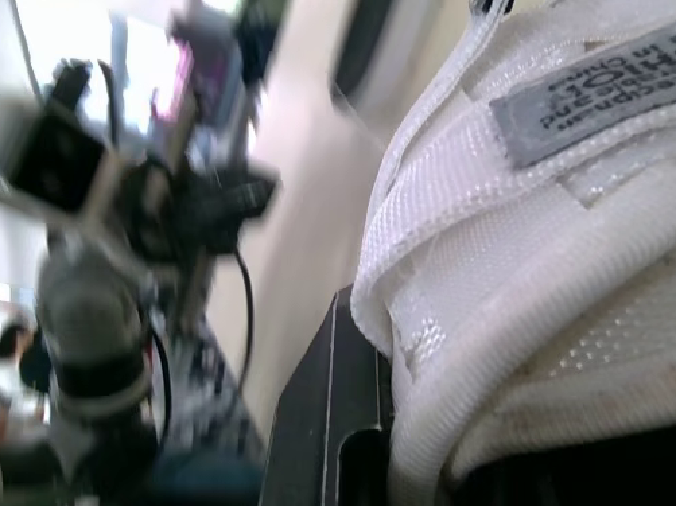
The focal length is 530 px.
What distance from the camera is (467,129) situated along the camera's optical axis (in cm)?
6.8

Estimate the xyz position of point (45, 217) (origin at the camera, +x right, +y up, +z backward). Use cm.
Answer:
(-12.4, 1.5, -22.8)

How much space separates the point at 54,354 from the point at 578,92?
1.180 feet

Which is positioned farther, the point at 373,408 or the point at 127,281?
the point at 127,281

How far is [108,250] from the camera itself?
10.04 inches

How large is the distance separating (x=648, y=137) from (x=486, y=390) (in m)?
0.031

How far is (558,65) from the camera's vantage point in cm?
6.7

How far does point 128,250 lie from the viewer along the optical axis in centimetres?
25.7

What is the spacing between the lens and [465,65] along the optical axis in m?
0.084

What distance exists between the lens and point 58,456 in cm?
37.3

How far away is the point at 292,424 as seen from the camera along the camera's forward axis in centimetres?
6.4

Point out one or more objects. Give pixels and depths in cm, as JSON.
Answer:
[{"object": "sandal", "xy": [583, 259], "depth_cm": 5.0}]

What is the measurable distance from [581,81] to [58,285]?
0.325 meters

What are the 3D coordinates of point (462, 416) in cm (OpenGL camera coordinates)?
(1.3, -1.7, -5.4)

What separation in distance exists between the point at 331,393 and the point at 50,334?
0.321 m

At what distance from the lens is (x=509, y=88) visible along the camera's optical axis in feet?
0.231

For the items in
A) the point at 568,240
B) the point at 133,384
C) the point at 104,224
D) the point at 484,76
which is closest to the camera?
the point at 568,240

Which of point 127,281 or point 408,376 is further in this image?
point 127,281
